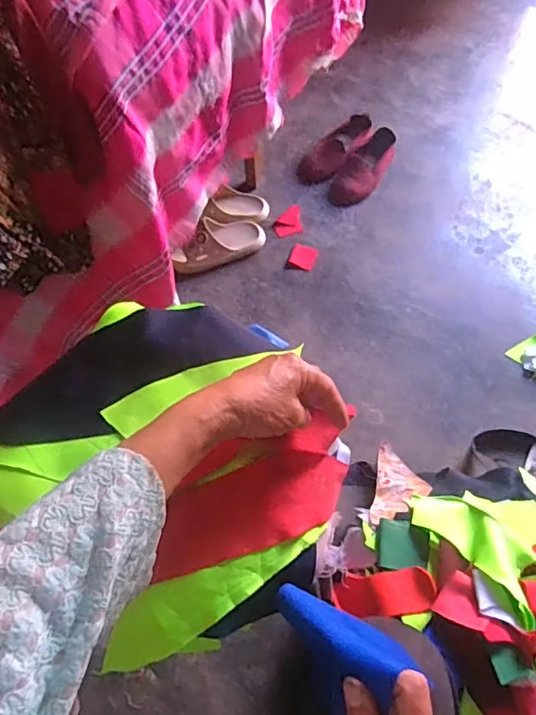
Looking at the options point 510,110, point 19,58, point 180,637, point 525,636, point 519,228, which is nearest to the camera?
point 180,637

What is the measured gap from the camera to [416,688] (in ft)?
1.044

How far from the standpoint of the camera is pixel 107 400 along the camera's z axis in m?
0.494

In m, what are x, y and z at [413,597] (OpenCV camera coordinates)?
(0.188, 0.311, 0.688)

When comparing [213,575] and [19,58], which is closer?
[213,575]

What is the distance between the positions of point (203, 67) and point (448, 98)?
3.338ft

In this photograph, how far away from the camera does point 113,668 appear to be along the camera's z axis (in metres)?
0.419

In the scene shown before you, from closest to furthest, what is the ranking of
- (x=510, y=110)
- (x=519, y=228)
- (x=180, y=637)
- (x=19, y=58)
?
1. (x=180, y=637)
2. (x=19, y=58)
3. (x=519, y=228)
4. (x=510, y=110)

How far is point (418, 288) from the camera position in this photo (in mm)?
1127

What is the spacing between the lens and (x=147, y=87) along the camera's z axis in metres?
0.610

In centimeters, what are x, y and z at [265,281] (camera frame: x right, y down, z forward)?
(-0.5, -16.0, 111.9)

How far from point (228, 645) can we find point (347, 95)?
4.326 feet

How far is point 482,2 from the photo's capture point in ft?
5.336

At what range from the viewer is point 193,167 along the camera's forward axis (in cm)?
75.0

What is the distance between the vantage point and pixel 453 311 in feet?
3.568

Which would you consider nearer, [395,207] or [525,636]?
[525,636]

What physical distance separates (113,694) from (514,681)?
531mm

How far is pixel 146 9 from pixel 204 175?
0.792ft

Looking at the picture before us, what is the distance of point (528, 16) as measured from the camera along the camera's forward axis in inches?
65.01

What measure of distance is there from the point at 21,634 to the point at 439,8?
6.227 ft

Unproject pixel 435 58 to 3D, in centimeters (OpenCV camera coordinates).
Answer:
(47.5, -85.0, 151.0)

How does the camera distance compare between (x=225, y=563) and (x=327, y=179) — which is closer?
(x=225, y=563)

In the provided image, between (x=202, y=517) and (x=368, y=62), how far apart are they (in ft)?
4.788
